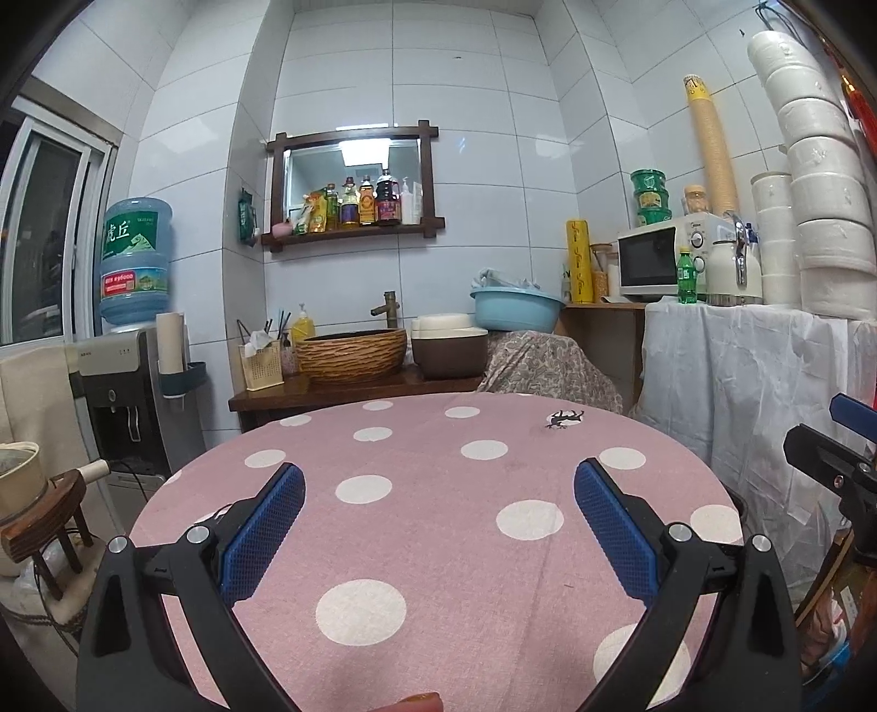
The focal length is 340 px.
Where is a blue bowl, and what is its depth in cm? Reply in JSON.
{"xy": [518, 306], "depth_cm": 106.7}
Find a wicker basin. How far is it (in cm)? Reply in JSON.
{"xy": [353, 356], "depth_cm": 96.2}
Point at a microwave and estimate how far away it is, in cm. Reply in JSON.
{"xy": [658, 263], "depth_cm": 89.2}
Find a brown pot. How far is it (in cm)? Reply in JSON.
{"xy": [450, 350], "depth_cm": 94.6}
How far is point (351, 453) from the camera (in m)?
0.490
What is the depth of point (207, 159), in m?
0.783
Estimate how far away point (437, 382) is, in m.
0.970
